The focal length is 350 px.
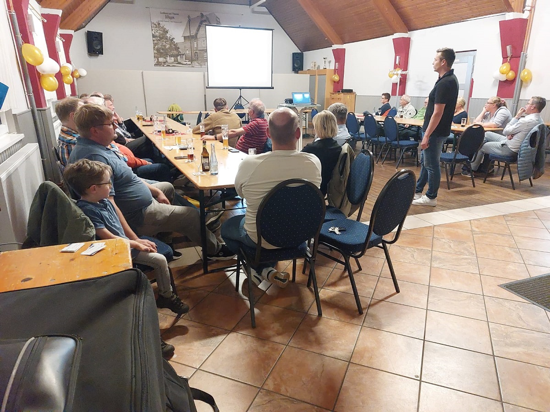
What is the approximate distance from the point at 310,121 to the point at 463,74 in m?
4.74

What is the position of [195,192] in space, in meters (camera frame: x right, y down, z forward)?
(-0.97, -0.16, 4.27)

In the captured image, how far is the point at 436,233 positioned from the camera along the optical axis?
323 centimetres

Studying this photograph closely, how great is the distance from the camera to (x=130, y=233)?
1.96 metres

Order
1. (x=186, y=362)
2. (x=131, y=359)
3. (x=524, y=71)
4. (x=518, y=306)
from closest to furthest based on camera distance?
(x=131, y=359) → (x=186, y=362) → (x=518, y=306) → (x=524, y=71)

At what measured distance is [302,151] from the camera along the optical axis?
6.77ft

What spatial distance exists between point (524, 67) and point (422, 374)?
22.9 feet

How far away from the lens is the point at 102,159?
2.09m

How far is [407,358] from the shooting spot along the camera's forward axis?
1727 millimetres

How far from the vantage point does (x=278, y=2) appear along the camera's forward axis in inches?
448

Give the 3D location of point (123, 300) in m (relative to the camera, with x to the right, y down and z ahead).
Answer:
(-0.30, 0.18, 0.68)

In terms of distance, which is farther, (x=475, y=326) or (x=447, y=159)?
(x=447, y=159)

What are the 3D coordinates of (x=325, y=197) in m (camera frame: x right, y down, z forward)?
(0.39, -0.07, 2.69)

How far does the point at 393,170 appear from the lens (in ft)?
19.0

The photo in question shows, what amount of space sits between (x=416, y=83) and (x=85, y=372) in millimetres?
9392

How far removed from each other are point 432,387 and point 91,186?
182 cm

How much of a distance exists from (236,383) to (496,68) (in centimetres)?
769

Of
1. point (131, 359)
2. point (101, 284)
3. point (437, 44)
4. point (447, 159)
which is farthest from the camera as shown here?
point (437, 44)

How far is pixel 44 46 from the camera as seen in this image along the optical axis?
582 cm

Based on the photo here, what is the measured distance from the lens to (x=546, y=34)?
602 centimetres

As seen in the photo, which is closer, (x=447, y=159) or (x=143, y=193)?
(x=143, y=193)

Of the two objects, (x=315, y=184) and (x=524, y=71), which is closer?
(x=315, y=184)

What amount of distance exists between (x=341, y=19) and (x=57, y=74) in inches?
288
